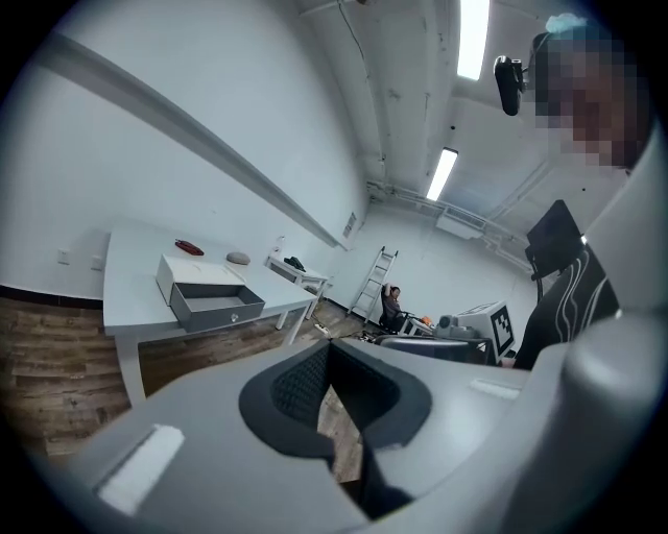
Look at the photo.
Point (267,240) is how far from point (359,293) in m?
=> 2.74
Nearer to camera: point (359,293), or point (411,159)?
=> point (411,159)
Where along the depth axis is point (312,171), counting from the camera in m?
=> 1.78
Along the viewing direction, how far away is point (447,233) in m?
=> 3.50
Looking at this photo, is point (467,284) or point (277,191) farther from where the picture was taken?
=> point (467,284)
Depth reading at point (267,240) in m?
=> 1.83
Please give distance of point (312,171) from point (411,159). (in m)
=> 1.96
